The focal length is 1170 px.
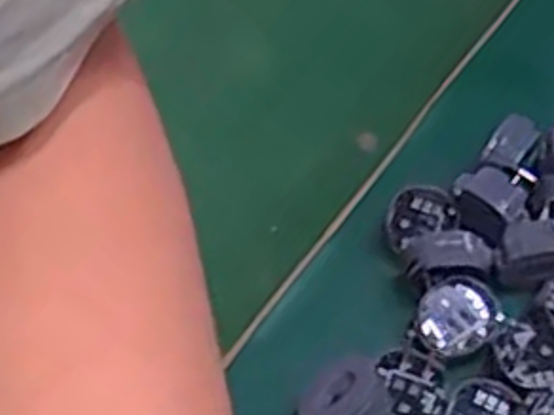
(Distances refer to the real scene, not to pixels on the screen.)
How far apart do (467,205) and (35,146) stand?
147mm

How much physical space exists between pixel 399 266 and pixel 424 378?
0.049m

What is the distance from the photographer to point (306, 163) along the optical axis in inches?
55.50

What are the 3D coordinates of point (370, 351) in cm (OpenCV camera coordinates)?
(3.1, 4.7, 37.9)

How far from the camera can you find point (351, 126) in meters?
1.398

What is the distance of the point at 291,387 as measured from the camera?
370 mm

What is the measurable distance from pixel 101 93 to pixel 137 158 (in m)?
0.023

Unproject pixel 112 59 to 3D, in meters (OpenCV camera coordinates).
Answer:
(-0.051, -0.046, 0.373)

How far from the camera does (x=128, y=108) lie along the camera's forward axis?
14.71 inches

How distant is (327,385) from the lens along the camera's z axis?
1.196ft

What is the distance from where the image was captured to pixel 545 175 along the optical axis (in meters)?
0.414

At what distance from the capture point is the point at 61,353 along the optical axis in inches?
12.54

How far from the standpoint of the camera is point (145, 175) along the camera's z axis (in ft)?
1.195

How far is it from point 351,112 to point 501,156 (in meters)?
0.994

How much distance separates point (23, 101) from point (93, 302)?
5.8 centimetres

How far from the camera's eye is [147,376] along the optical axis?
12.82 inches

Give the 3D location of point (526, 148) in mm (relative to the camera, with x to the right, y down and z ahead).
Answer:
(91, -22, 421)
